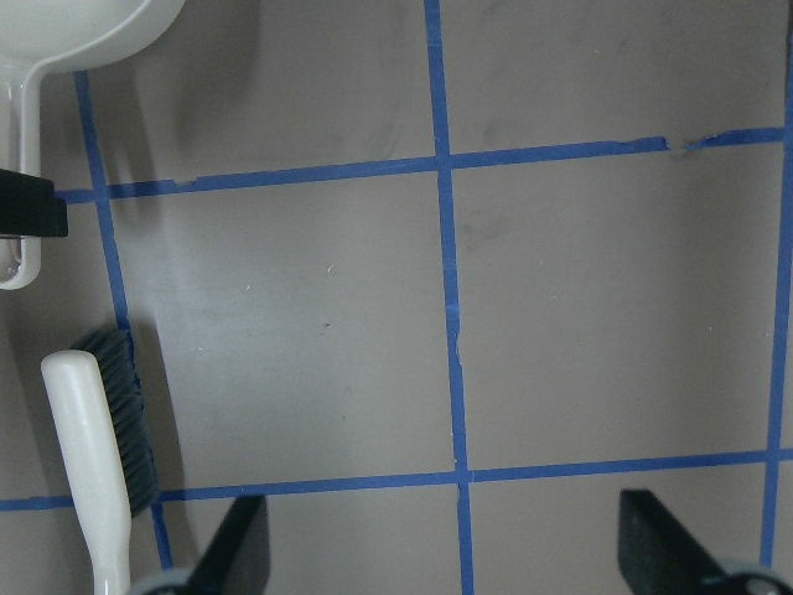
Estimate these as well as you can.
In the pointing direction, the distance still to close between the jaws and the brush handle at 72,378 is 21cm.
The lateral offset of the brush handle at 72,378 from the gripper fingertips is 23cm left.
